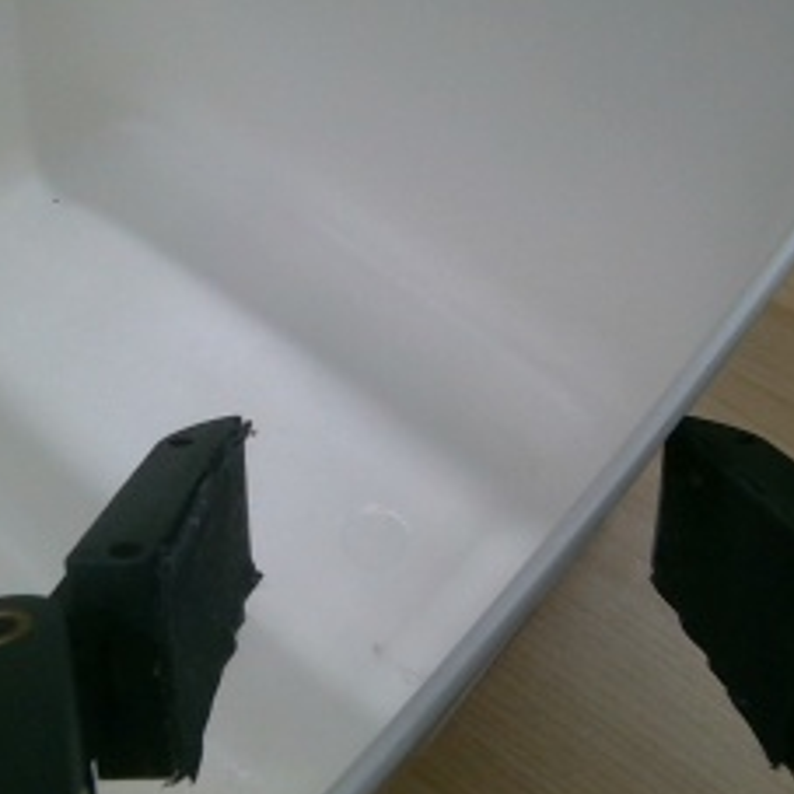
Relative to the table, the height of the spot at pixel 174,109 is 21mm.
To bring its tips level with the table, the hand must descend 113mm.
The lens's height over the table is 214mm.
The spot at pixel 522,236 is 36mm above the table.
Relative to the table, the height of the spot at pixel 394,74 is 62mm.
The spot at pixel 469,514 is 0mm above the table.
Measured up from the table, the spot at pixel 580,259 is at 38mm.
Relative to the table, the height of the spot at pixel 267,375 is 0mm.
